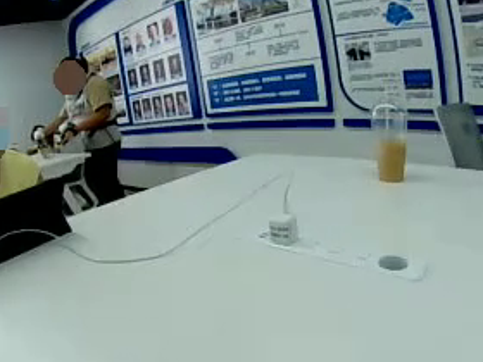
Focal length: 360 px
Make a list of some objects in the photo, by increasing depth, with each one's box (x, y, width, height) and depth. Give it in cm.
white power adapter: [269, 212, 29, 35]; 50.8 cm
gray mesh chair: [62, 162, 36, 53]; 238.9 cm

